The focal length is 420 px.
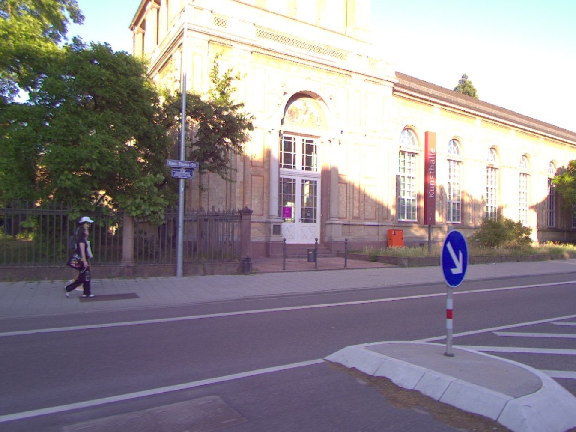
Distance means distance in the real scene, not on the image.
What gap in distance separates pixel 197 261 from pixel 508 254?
17043 millimetres

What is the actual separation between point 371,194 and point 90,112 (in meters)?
16.0

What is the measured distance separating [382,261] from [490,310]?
9.58 m

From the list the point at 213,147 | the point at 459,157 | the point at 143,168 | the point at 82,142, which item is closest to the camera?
the point at 82,142

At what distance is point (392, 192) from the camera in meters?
25.7

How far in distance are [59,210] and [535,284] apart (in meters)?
13.8

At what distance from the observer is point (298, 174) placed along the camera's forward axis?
21.4 meters

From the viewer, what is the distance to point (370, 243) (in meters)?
23.1

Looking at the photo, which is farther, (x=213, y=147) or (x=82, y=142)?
(x=213, y=147)

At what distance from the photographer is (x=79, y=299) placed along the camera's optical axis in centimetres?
891

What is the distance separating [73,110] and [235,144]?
630cm

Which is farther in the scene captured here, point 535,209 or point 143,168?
point 535,209

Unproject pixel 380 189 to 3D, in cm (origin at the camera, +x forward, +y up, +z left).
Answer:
(2385, 143, -513)

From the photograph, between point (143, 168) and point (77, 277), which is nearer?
point (77, 277)

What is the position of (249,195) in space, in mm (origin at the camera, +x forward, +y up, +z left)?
(19521, 916, 1829)

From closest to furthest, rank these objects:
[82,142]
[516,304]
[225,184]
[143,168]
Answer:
[516,304], [82,142], [143,168], [225,184]

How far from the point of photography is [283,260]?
16.9 metres

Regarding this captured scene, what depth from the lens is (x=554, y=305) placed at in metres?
8.86

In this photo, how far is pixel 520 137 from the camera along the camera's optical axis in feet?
116

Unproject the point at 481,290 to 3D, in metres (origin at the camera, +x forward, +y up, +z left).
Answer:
(11.43, -1.90, -5.16)

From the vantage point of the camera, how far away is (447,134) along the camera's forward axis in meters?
29.2

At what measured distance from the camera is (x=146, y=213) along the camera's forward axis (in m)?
12.1

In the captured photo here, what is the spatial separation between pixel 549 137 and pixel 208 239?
115 ft
